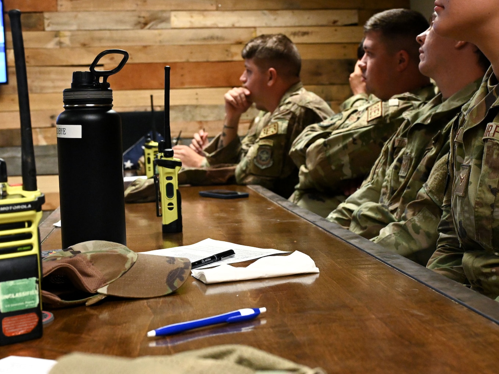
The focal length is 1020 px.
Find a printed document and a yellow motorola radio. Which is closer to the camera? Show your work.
Printed document: at (213, 249), depth: about 152.6 cm
Yellow motorola radio: at (8, 230), depth: about 108.6 cm
Compare the depths: 108.6 < 152.6
Closer: yellow motorola radio
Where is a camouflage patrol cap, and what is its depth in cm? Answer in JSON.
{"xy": [108, 274], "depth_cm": 128.3}
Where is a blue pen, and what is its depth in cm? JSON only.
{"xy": [208, 321], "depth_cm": 114.8}
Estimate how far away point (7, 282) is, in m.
1.084
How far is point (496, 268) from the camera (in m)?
1.445
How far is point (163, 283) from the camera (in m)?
1.296
